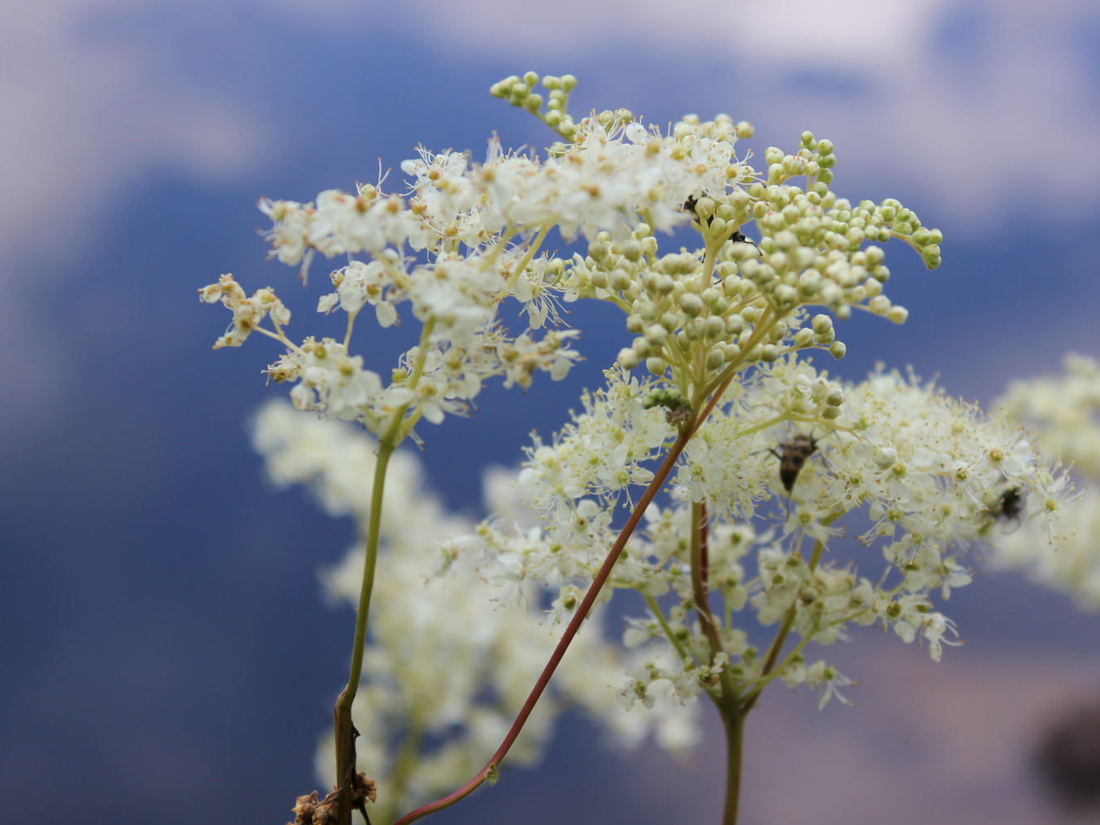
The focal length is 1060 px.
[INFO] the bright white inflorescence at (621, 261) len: 8.8cm.
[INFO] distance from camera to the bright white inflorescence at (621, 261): 13.8cm.
